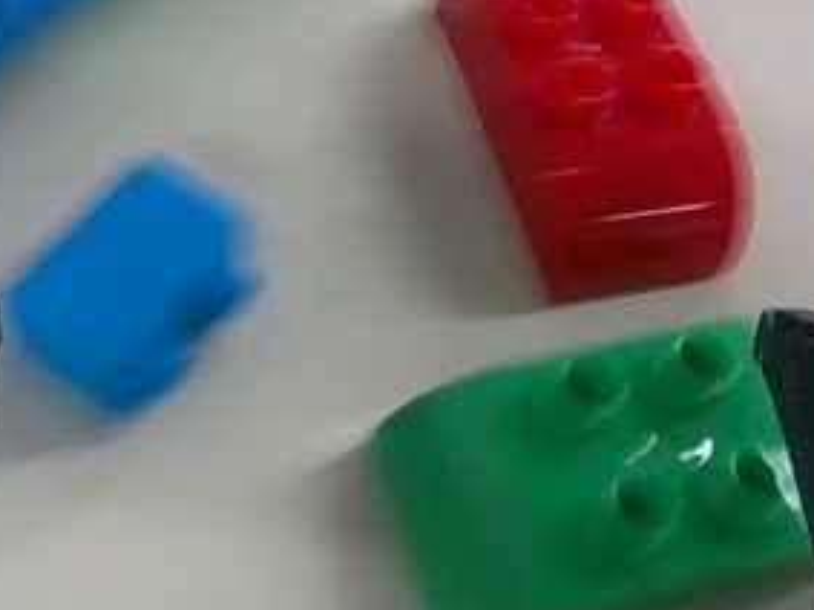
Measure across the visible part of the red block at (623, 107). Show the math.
True size: about 3.6 cm
Opposite edges: (497, 158), (711, 73)
Size in pixels = sqrt((711 - 497)^2 + (158 - 73)^2) = 230 px
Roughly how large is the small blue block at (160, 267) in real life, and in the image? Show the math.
True size: about 3.4 cm
Opposite edges: (55, 373), (226, 202)
Size in pixels = sqrt((226 - 55)^2 + (373 - 202)^2) = 242 px
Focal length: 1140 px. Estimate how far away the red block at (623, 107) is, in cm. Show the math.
Depth = focal length * true size / size in pixels = 1140 * 3.6 / 230 = 17.8 cm
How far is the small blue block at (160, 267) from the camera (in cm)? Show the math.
Depth = focal length * true size / size in pixels = 1140 * 3.4 / 242 = 16.0 cm
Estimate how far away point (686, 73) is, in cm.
17.4
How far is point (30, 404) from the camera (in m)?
0.159
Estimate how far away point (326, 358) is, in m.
0.164
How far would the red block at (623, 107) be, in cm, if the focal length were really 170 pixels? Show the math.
Depth = focal length * true size / size in pixels = 170 * 3.6 / 230 = 2.7 cm
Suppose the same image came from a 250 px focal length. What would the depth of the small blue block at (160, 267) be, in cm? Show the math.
Depth = focal length * true size / size in pixels = 250 * 3.4 / 242 = 3.5 cm
